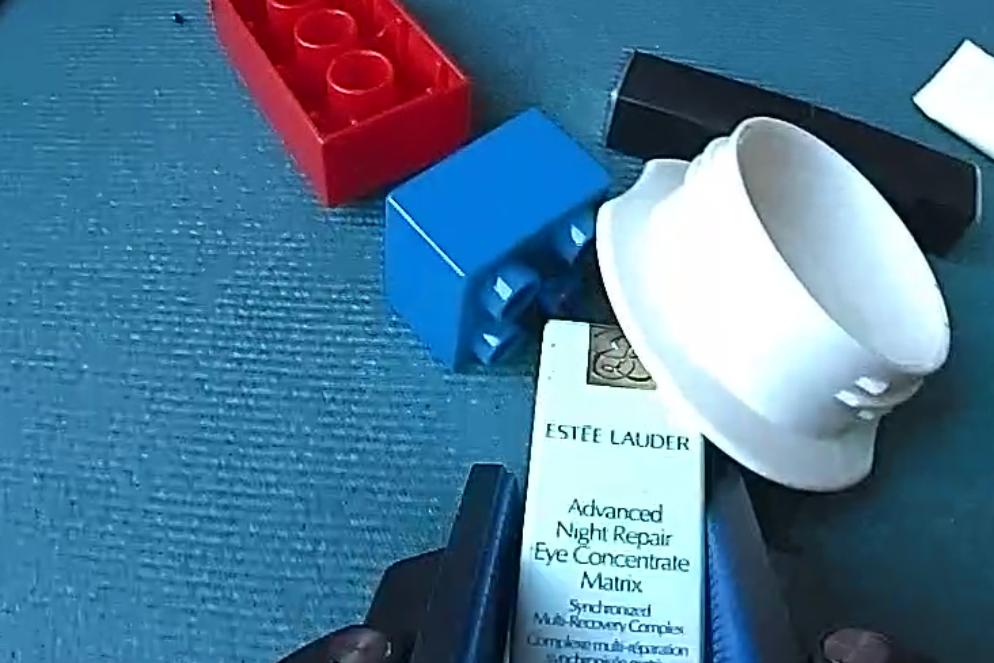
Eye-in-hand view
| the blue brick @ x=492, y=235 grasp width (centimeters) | 2.8 |
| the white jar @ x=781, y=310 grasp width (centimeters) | 5.2 |
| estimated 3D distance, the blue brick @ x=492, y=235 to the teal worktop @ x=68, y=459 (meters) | 0.082 |
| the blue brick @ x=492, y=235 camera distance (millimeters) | 121 |
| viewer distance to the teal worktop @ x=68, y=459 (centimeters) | 11.8 |
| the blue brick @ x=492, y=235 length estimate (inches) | 1.6 |
